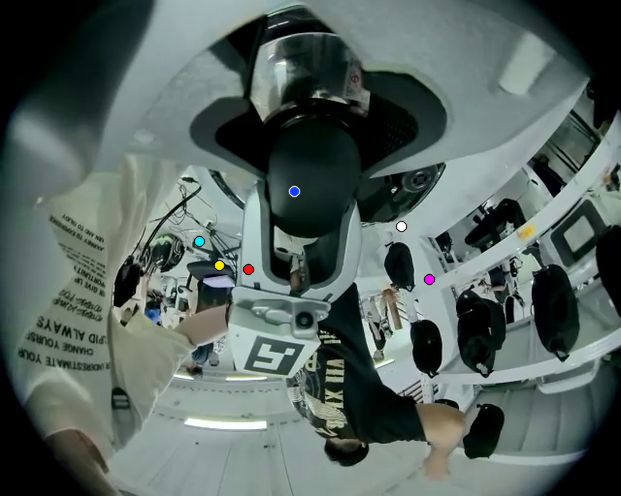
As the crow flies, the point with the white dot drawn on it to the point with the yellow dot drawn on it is 67.0 inches.
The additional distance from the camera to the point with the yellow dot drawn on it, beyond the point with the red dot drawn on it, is 51.5 inches.
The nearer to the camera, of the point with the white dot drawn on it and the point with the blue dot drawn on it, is the point with the blue dot drawn on it.
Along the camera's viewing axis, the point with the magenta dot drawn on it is 35.4 inches out.
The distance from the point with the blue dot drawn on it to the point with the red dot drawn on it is 3.1 inches.
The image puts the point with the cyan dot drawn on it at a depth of 63.8 inches.
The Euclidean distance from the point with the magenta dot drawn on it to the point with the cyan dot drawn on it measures 96.9 inches.
